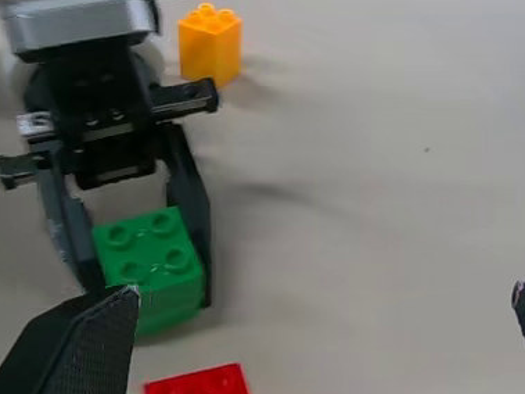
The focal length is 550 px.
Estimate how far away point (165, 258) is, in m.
0.19
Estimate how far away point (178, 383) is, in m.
0.15
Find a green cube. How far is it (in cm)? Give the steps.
Position in the image: (148, 251)
Opposite edges: (136, 217), (170, 326)
Apparent size = √((170 − 136)² + (326 − 217)²) = 114 px
Actual size ≈ 4.2 cm
Depth = focal length × actual size / apparent size = 550 × 4.2 / 114 = 20.3 cm
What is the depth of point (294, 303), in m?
0.22
